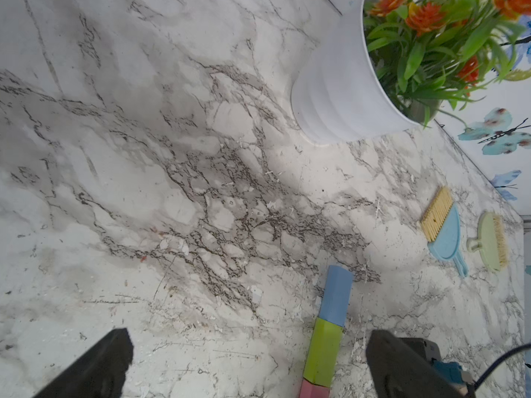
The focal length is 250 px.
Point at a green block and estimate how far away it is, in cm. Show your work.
Location: (319, 369)
Endpoints: (309, 349), (336, 355)
Apparent size = sqrt((336 - 309)^2 + (355 - 349)^2) = 28 px
True size ≈ 3.1 cm
Distance = focal length * true size / apparent size = 250 * 3.1 / 28 = 27.7 cm
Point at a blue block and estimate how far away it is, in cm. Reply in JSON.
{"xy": [339, 281], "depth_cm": 29.5}
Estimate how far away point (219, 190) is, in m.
0.249
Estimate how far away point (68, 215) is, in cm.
18.7
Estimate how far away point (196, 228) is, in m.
0.233
